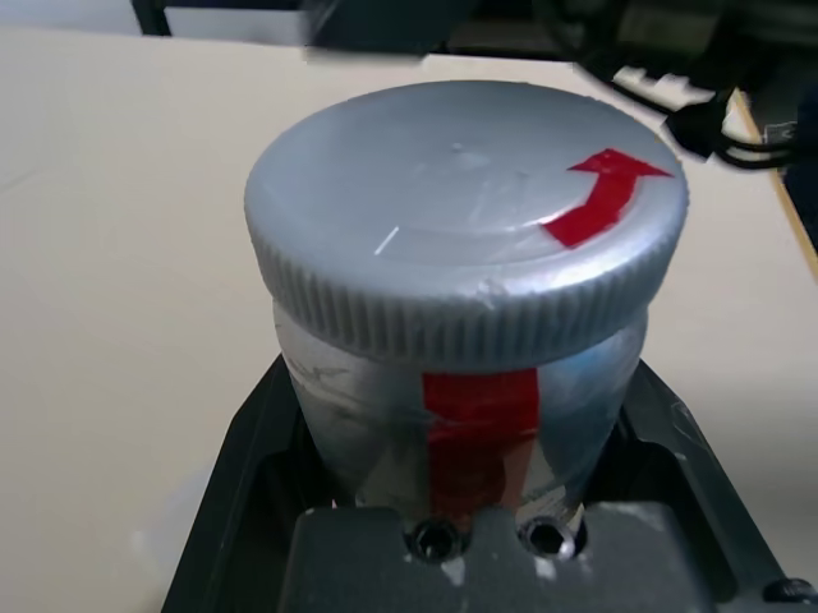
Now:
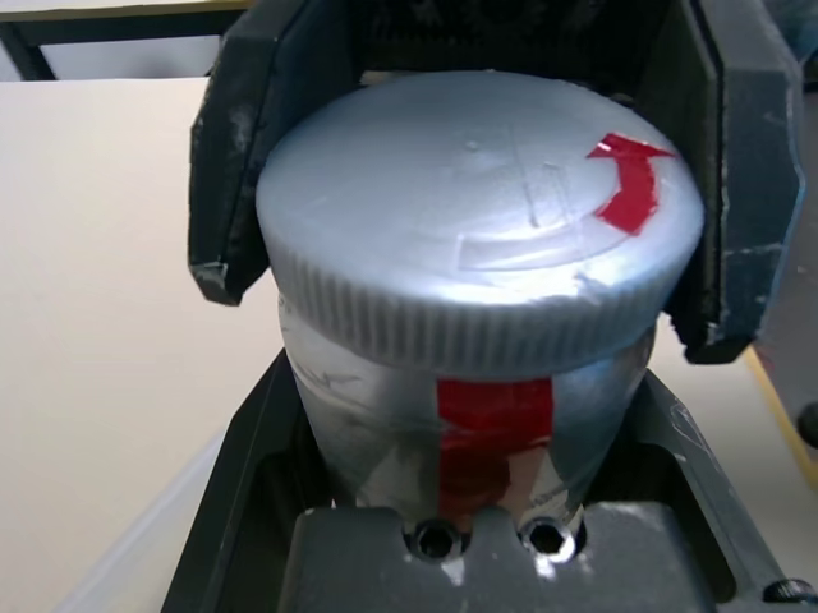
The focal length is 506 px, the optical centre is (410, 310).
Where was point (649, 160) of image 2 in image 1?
on the gripper
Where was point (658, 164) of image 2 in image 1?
on the gripper
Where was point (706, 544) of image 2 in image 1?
on the gripper
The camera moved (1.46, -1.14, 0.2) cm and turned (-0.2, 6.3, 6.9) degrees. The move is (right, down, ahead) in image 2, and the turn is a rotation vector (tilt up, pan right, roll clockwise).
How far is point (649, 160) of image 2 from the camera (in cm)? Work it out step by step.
Same point in image 1: it moves with the camera, so can't triangulate
Estimated depth ~ 7.1 cm
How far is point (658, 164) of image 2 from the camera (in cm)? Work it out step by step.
Same point in image 1: it moves with the camera, so can't triangulate
Estimated depth ~ 7.0 cm
